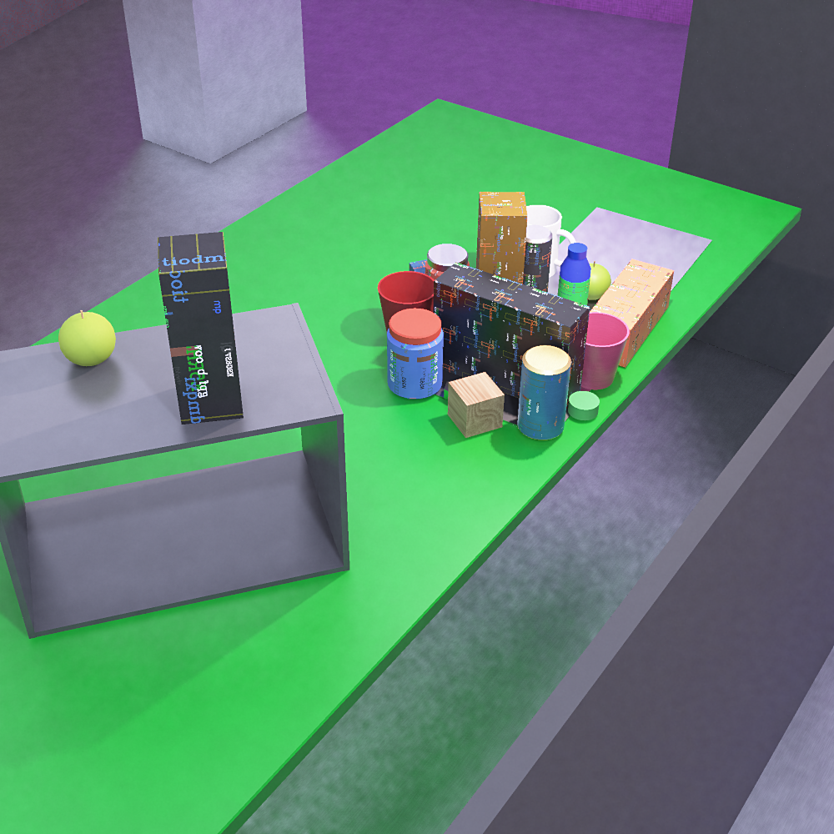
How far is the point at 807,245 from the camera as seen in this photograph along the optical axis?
265.0cm

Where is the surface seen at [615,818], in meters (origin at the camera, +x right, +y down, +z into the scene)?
(0.179, 0.364, 1.092)

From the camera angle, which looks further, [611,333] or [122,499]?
[611,333]

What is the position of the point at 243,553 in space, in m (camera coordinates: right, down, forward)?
(-0.217, 0.171, 1.507)

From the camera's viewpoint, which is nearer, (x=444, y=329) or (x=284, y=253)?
(x=444, y=329)

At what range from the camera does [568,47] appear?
4382 mm

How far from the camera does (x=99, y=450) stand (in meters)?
1.289

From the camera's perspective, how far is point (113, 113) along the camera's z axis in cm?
393.9

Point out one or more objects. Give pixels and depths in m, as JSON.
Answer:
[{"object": "box", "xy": [637, 301], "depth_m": 1.835}, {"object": "cup", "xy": [603, 356], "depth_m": 1.728}]

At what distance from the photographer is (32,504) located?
1.574 meters

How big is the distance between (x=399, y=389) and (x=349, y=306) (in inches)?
10.21

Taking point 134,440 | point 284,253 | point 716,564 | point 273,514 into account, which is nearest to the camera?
point 716,564

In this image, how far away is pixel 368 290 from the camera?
198.8 cm

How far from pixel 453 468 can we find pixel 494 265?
0.345 m

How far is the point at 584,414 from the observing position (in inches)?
67.57

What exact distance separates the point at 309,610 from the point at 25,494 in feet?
1.442

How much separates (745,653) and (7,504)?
2.799 ft

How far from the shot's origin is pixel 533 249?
1.859m
